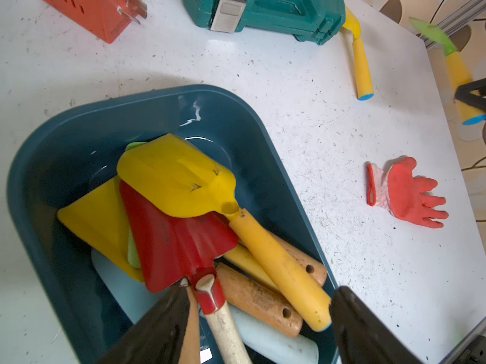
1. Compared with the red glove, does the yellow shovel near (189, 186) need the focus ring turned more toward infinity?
no
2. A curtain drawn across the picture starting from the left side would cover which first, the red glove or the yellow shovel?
the yellow shovel
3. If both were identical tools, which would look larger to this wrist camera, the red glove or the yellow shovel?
the yellow shovel
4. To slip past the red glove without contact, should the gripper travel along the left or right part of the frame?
left
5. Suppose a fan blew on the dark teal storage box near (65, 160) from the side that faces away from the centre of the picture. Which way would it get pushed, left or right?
right
